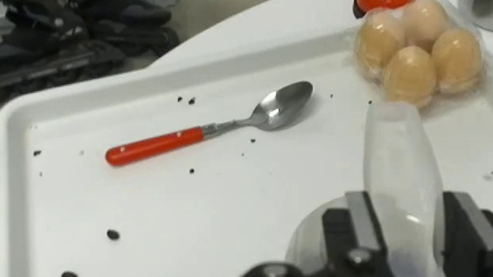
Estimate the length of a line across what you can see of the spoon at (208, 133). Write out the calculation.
Actual size: about 18.0 cm
Endpoints: (116, 166), (310, 97)
Size in pixels = sqrt((310 - 116)^2 + (166 - 97)^2) = 206 px
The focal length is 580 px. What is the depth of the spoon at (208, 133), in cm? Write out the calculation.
Depth = focal length * actual size / size in pixels = 580 * 18.0 / 206 = 50.7 cm
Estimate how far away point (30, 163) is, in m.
0.506
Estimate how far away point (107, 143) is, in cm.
51.8
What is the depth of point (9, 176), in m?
0.478
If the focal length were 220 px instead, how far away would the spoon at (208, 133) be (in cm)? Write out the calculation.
Depth = focal length * actual size / size in pixels = 220 * 18.0 / 206 = 19.2 cm
